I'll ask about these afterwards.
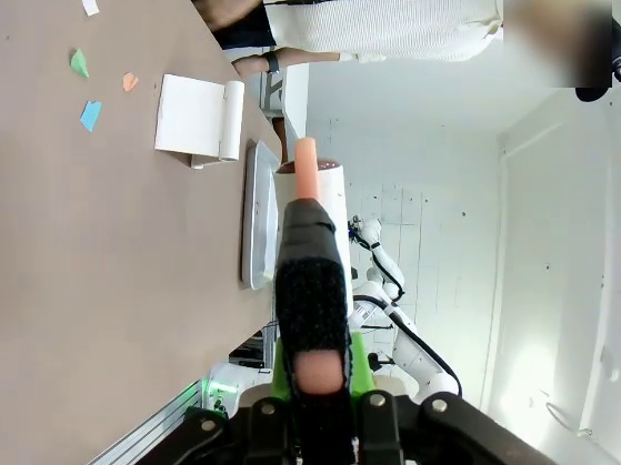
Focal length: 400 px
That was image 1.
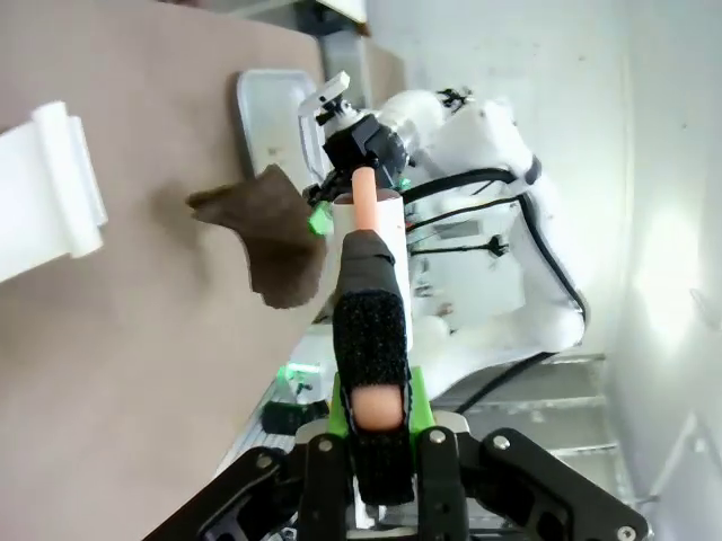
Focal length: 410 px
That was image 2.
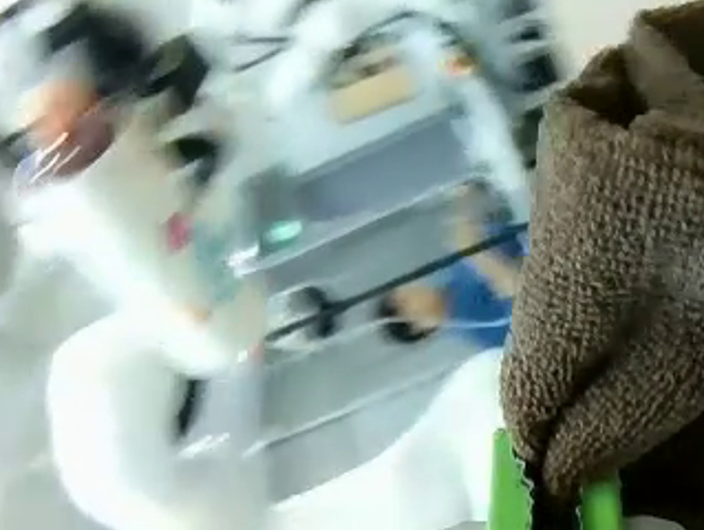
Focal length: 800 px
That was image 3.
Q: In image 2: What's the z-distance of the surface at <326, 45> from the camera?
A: The camera is 344.1cm from the surface at <326, 45>.
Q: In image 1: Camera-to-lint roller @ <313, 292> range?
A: 9.4cm, roughly.
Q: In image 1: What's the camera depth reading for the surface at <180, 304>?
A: The surface at <180, 304> sits about 58.3cm away.
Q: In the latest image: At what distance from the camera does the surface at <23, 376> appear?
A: It's 262.3cm away.
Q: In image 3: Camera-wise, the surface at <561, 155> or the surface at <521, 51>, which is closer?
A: It looks like the surface at <561, 155> is nearer.
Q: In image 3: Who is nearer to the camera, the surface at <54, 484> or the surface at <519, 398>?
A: The closer one is the surface at <519, 398>.
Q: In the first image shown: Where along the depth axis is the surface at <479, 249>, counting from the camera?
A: Approximately 411.0cm.
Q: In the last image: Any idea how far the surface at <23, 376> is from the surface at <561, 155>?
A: I'd say 280.1cm.
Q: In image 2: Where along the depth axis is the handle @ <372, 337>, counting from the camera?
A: Its depth is about 9.6cm.
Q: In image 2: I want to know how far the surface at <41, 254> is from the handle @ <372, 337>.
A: About 27.7cm.
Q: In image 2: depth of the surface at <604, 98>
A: Close to 306.7cm.
